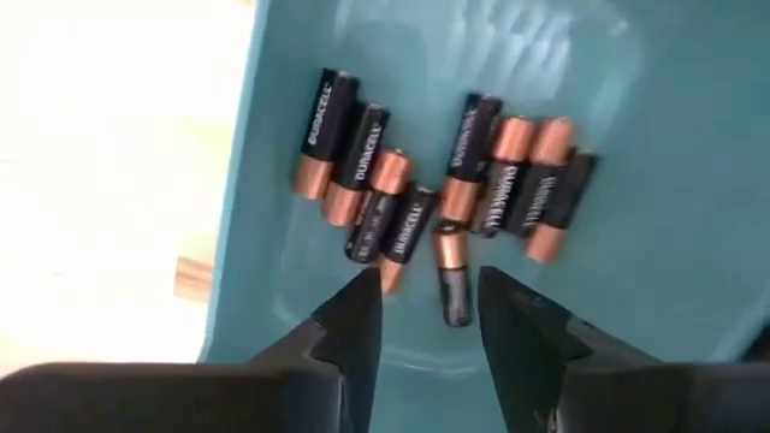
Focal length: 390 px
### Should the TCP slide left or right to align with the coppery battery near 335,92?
Should be left.

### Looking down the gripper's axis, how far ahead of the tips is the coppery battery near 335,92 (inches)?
That'd be 2.1 in.

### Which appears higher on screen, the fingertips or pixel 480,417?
The fingertips are higher in the 2D image.

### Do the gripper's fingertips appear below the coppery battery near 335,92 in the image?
Yes.

